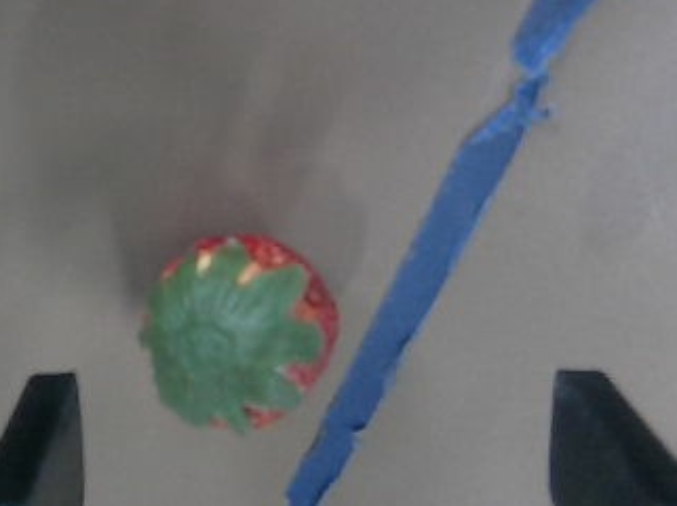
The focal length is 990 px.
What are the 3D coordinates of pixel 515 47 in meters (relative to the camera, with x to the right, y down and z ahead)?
(0.027, -0.032, 0.152)

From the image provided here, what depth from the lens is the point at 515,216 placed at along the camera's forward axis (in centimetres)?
17.4

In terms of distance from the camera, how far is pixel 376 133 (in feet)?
0.518

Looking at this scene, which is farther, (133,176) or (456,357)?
(456,357)

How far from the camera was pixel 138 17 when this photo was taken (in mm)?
137

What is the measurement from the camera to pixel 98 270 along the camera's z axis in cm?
16.5

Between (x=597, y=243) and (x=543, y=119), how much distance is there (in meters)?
0.031

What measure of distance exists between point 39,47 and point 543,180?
0.086 m

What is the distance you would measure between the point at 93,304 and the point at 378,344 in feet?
0.176

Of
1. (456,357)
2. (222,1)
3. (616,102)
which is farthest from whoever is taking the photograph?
(456,357)

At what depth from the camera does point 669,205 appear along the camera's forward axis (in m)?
0.179

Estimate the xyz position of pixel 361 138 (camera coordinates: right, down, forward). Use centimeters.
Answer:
(0.4, -1.8, 15.8)

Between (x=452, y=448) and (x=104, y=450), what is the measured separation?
0.072m

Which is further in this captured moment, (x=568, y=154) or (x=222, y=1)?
(x=568, y=154)

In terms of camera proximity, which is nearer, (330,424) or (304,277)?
(304,277)

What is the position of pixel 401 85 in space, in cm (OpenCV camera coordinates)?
(1.0, -2.6, 15.3)

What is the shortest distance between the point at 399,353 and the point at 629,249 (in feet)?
0.150

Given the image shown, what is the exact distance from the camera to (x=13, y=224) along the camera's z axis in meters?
0.156

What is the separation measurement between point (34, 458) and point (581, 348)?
0.371 ft

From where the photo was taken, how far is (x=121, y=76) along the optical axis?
14.2 cm

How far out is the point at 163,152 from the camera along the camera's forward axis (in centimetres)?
15.3

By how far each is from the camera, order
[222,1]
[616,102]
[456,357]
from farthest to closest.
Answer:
[456,357], [616,102], [222,1]

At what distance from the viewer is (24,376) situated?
17.7 centimetres
